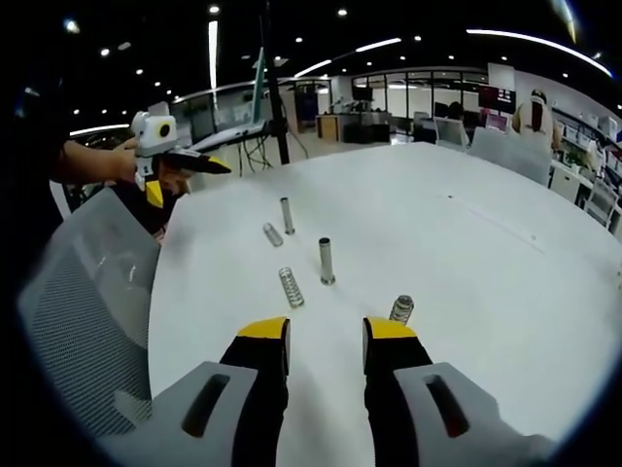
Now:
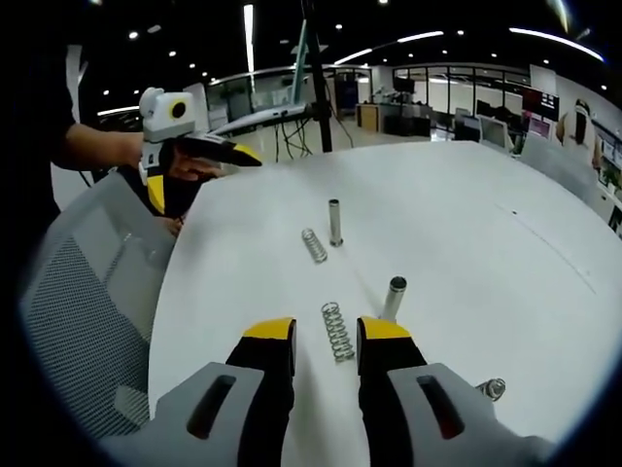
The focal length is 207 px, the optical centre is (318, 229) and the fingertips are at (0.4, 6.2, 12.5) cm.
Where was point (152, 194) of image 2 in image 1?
[151, 195]
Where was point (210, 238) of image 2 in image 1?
[191, 243]
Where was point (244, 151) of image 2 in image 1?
[217, 162]
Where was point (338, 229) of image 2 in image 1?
[290, 220]
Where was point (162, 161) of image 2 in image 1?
[155, 171]
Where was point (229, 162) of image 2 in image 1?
[206, 172]
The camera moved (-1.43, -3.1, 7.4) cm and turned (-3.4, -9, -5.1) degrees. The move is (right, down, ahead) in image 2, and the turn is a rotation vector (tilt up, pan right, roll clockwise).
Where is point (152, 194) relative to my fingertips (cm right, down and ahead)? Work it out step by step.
Match in image 1: (151, 195)
Lens distortion: too large to triangulate
Depth ≈ 15.5 cm
Right of the camera ≈ -16.8 cm
Down from the camera ≈ -3.6 cm
Offset = (right, down, depth) - fingertips = (-16.8, -3.6, 15.5) - (0.4, 6.2, 12.5) = (-17.2, -9.8, 3.0) cm
Between the fingers? no
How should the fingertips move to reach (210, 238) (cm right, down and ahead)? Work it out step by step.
Match in image 1: (191, 243)
Lens distortion: too large to triangulate
Depth ≈ 29.2 cm
Right of the camera ≈ -17.0 cm
Down from the camera ≈ 1.5 cm
Offset = (right, down, depth) - fingertips = (-17.0, 1.5, 29.2) - (0.4, 6.2, 12.5) = (-17.4, -4.7, 16.7) cm
Between the fingers? no
